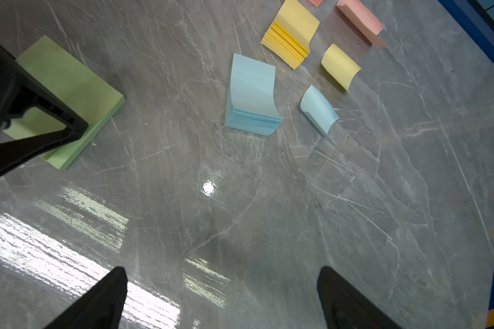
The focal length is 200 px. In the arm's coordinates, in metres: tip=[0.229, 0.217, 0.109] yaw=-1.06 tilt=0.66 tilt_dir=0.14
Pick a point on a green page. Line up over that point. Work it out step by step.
Green page: pixel (77, 86)
Going straight down, the gripper lands at: (196, 236)
Offset right in the picture ≈ -0.107 m
Offset up in the picture ≈ 0.121 m
Picture right, in the arm's axes = (cos(yaw), sin(yaw)) = (cos(-1.06), sin(-1.06)) = (0.489, -0.872)
Picture up, in the arm's axes = (-sin(yaw), cos(yaw)) = (0.872, 0.489)
Move = offset right · picture right + offset up · picture up = -0.107 · (0.489, -0.872) + 0.121 · (0.872, 0.489) = (0.053, 0.152) m
Goal = tip + move = (0.229, 0.217) + (0.053, 0.152) = (0.282, 0.369) m
Length of the move = √(0.053² + 0.152²) = 0.161 m
Lined up before the move (within 0.02 m)? 0.161 ≥ 0.02, so no
